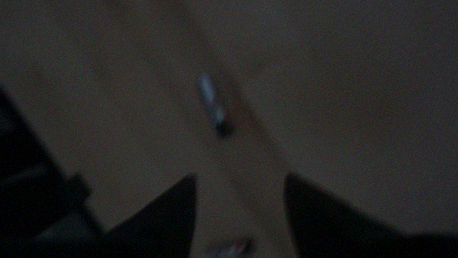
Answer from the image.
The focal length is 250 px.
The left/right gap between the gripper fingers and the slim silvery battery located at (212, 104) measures 1.2 centimetres left.
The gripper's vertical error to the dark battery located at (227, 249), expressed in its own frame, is 9.8 centimetres down.
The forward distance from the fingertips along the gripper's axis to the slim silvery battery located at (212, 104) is 7.2 centimetres.
